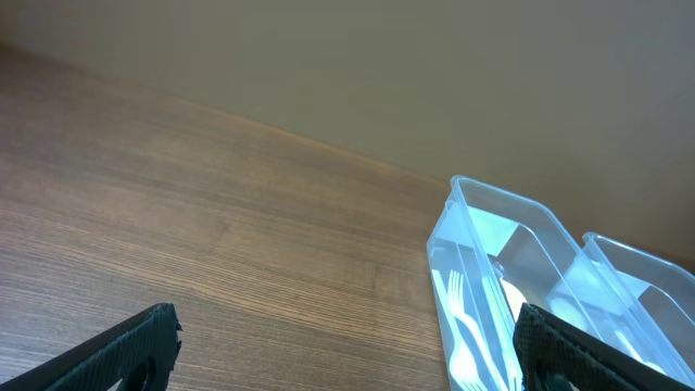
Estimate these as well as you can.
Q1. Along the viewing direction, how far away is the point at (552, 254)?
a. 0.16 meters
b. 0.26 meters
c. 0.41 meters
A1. c

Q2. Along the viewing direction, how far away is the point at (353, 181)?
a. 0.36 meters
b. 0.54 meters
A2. b

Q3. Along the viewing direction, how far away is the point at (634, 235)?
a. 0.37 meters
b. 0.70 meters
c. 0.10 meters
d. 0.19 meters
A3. b

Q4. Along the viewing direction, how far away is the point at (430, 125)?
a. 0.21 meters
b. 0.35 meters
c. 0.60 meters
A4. c

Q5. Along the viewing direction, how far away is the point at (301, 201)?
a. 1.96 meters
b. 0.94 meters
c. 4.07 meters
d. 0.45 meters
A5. d

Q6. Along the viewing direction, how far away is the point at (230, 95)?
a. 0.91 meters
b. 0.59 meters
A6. b

